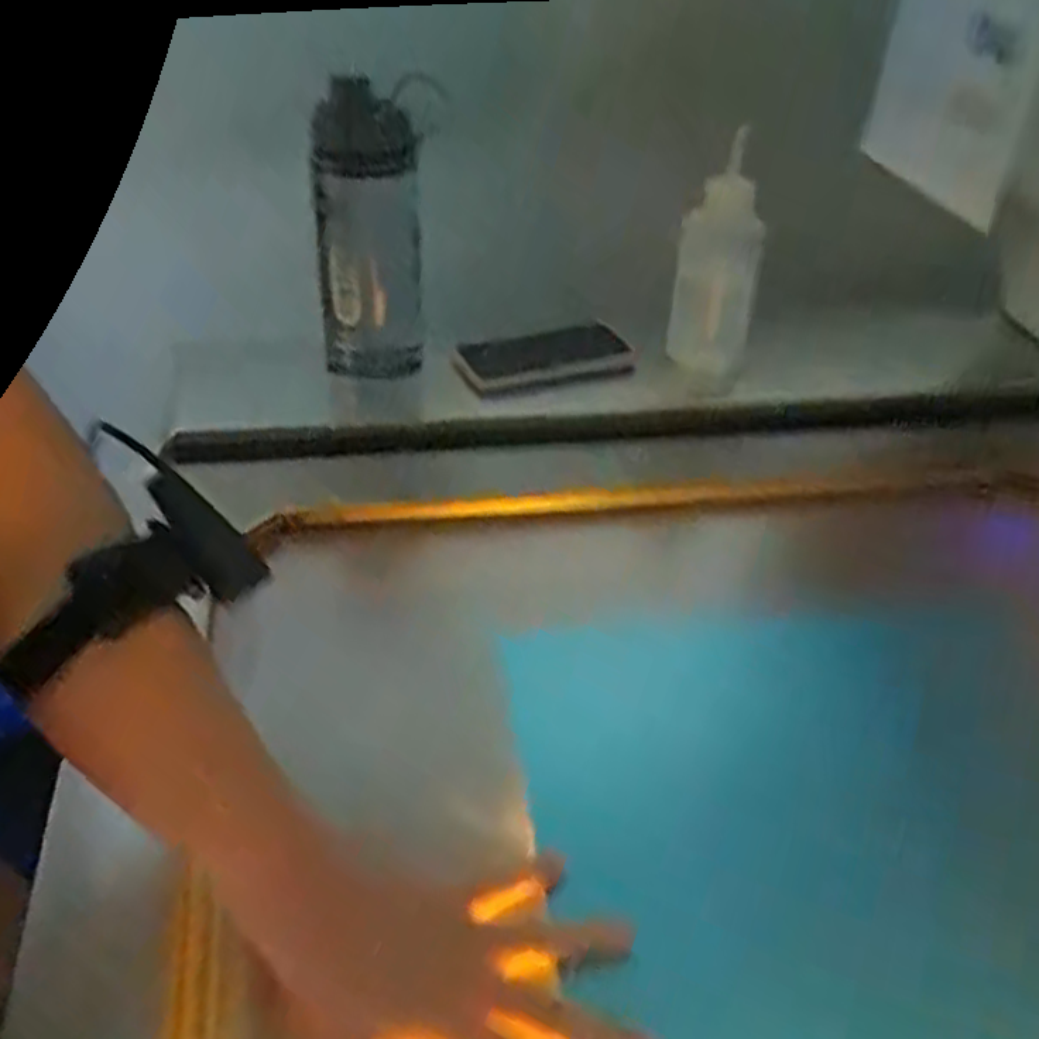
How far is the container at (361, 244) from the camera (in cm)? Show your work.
Endpoints: (363, 76), (370, 377)
Real size ≈ 24.8 cm
Apparent size = sqrt((370 - 363)^2 + (377 - 76)^2) = 301 px
Focal length ≈ 960 px
Distance = focal length * real size / apparent size = 960 * 24.8 / 301 = 79.1 cm
